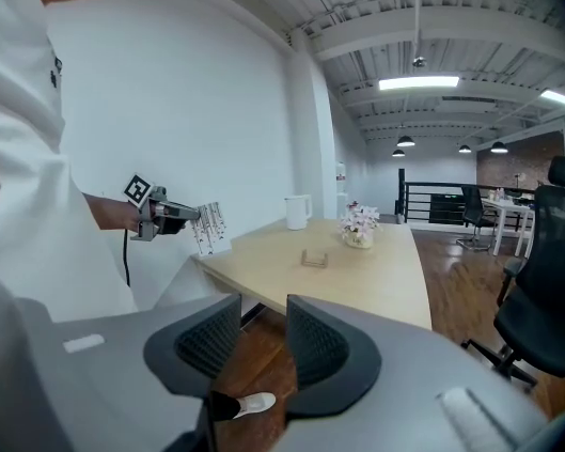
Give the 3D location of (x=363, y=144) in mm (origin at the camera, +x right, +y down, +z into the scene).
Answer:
(2686, -2583, 4697)

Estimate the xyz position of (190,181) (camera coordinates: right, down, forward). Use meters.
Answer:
(-0.477, -0.234, 0.743)

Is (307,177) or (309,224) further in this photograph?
(307,177)

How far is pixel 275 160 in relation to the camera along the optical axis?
50.85 inches

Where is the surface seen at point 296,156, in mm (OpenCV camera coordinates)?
(150, -700, 1559)

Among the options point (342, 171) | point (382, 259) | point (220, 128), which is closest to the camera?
point (382, 259)

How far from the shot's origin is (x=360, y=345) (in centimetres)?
5.6

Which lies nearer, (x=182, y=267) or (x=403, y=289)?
(x=403, y=289)

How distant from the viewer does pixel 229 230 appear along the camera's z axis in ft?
3.207

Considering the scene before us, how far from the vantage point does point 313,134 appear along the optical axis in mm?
1453

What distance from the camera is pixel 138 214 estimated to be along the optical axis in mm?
281

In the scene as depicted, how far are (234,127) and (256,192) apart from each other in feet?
1.575

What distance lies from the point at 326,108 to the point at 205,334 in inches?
84.98

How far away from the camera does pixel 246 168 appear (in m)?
1.048

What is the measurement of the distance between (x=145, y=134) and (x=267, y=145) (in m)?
0.876

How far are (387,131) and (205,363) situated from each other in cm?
616.9

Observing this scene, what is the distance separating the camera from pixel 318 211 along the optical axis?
64.81 inches

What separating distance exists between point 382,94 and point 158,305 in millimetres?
4321

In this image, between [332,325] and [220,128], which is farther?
[220,128]

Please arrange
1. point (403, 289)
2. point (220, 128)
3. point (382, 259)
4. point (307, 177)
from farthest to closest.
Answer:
point (307, 177) → point (220, 128) → point (382, 259) → point (403, 289)

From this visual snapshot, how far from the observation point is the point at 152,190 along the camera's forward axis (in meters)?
0.289

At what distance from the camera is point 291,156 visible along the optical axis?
4.840 ft

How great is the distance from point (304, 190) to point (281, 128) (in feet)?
2.139
